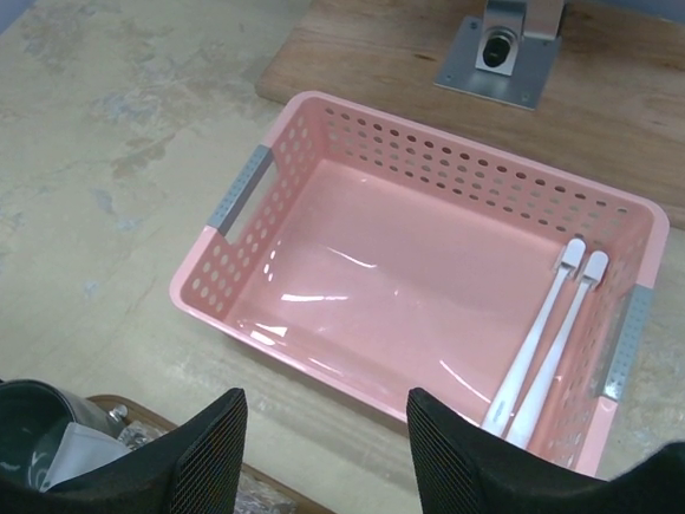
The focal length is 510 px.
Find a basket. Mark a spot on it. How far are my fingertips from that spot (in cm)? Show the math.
Where the fingertips would meet: pixel (326, 395), depth ≈ 14.6 cm
Basket: pixel (376, 274), depth ≈ 44.0 cm
Ahead = object depth − fingertip depth = 44.0 − 14.6 = 29.4 cm
Right of the fingertips ≈ 3.8 cm
Down from the fingertips ≈ -3.1 cm
Total distance = √(ahead² + right² + down²) = √(29.4² + 3.8² + (-3.1)²) = 29.8 cm
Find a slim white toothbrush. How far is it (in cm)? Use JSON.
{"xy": [501, 407], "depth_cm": 38.0}
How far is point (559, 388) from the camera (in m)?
0.381
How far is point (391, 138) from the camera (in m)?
0.423
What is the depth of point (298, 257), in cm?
45.5
